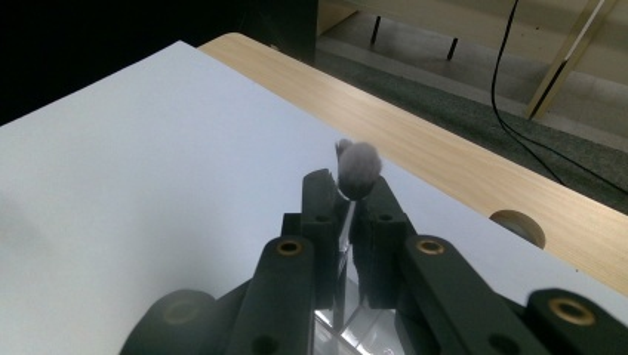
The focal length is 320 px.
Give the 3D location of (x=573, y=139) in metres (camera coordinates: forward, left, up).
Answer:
(1.242, -1.019, 0.148)

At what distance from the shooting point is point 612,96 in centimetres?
137.1

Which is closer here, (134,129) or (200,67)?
(134,129)

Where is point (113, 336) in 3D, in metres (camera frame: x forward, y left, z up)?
(0.241, 0.151, -0.120)

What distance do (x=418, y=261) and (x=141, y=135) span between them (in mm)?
395

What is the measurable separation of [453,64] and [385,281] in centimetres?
176.5

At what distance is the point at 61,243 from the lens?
0.969ft

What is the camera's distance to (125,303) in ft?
0.842

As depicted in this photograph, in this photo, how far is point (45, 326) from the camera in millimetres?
249

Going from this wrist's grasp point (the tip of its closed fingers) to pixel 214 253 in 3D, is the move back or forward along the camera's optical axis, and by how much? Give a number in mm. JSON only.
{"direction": "forward", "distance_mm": 167}

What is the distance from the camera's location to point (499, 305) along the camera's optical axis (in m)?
0.053

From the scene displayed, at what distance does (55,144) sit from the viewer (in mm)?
382

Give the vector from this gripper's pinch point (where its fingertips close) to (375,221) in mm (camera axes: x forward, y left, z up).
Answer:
(-35, -6, -2)

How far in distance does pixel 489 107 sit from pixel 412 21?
49.7cm

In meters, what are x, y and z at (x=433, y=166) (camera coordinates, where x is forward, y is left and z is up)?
(0.356, -0.134, 0.013)

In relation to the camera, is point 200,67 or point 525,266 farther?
point 200,67

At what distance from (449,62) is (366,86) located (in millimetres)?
459

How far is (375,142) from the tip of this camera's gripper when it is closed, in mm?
285

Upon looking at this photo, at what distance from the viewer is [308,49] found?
1.411 meters

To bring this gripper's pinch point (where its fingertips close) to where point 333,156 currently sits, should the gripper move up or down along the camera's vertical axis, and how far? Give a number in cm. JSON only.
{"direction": "up", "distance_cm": 3.2}

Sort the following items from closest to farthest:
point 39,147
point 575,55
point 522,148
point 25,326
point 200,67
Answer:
1. point 25,326
2. point 39,147
3. point 200,67
4. point 575,55
5. point 522,148

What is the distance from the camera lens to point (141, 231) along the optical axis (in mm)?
299

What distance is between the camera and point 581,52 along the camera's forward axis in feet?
3.449

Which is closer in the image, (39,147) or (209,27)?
(39,147)

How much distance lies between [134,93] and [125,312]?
304mm

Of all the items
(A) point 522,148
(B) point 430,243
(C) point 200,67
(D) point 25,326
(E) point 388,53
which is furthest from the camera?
(E) point 388,53

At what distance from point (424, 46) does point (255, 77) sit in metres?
1.504
